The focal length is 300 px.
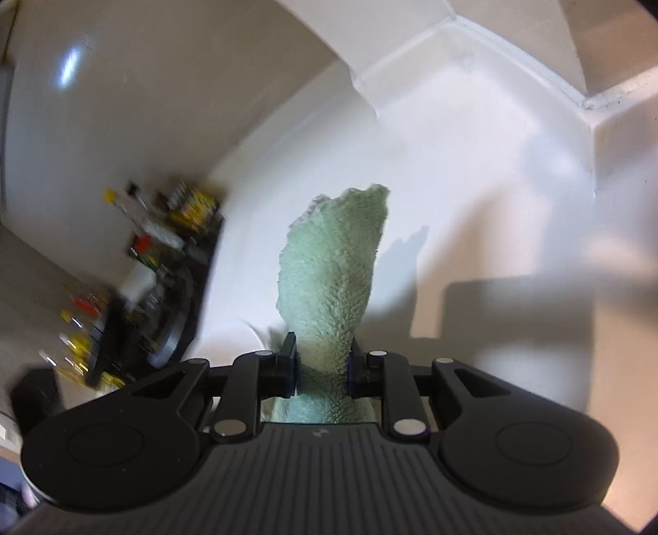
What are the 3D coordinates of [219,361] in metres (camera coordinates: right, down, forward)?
(-0.099, 0.091, 0.272)

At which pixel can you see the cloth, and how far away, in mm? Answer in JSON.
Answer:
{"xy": [329, 268], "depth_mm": 111}

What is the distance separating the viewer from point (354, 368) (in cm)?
9.6

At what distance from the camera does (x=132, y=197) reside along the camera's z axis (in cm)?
56.4

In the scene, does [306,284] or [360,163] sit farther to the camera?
[360,163]

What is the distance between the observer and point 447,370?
79 millimetres

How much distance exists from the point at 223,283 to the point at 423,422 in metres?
0.422

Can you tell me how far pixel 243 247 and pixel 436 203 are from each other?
0.301 meters

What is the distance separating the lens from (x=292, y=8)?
0.818ft

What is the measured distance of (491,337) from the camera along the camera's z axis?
0.157 meters

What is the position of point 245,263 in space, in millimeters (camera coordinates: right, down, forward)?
(-107, -5, 418)

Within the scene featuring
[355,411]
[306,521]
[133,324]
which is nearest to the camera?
[306,521]

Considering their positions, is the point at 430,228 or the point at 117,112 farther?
the point at 117,112

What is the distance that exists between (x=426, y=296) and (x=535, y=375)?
0.096m

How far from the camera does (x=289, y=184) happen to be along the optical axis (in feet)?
1.417

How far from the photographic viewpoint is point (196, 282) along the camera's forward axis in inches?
20.48

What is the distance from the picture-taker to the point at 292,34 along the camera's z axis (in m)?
0.382

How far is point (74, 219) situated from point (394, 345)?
98.2cm
